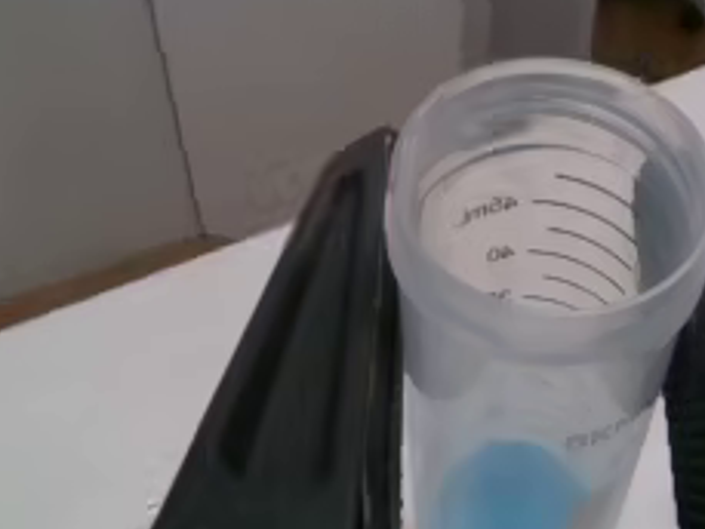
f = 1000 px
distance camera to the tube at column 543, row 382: 9.6 cm
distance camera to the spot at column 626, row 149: 10.6 cm
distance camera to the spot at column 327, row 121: 127.9 cm
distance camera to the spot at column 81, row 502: 42.7 cm
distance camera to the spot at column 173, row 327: 48.5 cm
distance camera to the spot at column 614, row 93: 10.3 cm
